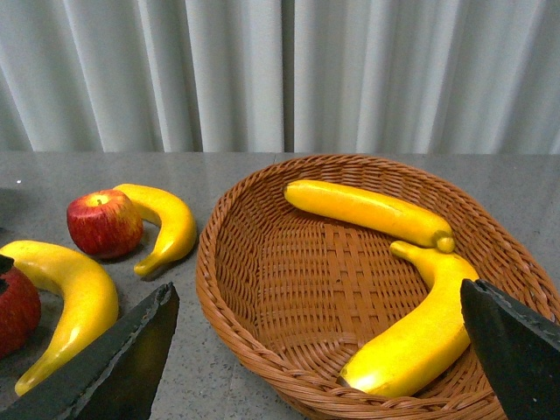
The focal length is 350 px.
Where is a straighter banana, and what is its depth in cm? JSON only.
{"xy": [367, 211], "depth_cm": 37.1}
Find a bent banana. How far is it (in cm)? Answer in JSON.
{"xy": [421, 332], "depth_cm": 21.9}
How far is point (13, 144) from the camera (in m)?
0.702
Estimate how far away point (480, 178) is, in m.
0.542
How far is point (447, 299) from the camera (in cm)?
24.3
